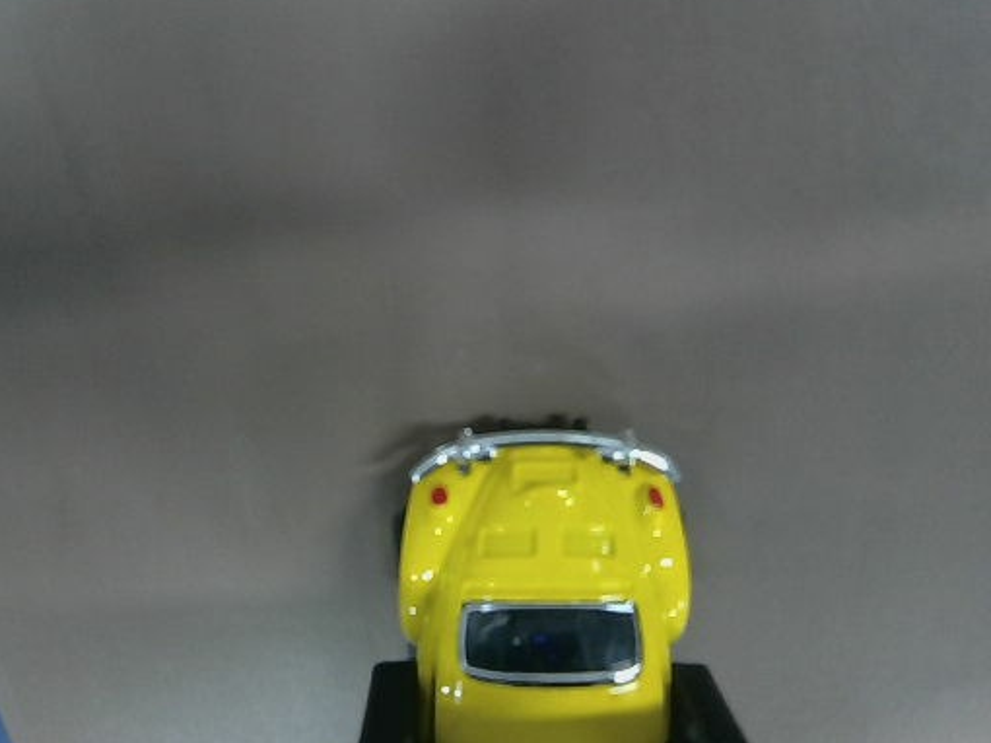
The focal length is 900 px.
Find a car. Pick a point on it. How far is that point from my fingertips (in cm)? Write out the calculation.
Where the fingertips would meet: pixel (537, 717), depth ~ 16.0 cm
Car: pixel (543, 570), depth ~ 13.6 cm
Forward = object depth - fingertip depth = 13.6 - 16.0 = -2.4 cm
Right of the fingertips ~ -0.1 cm
Down from the fingertips ~ -3.1 cm
Total distance = sqrt(forward**2 + right**2 + down**2) = sqrt((-2.4)**2 + (-0.1)**2 + (-3.1)**2) = 3.9 cm
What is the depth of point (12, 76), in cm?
12.6
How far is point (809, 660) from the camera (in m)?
0.17
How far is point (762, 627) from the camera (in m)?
0.17
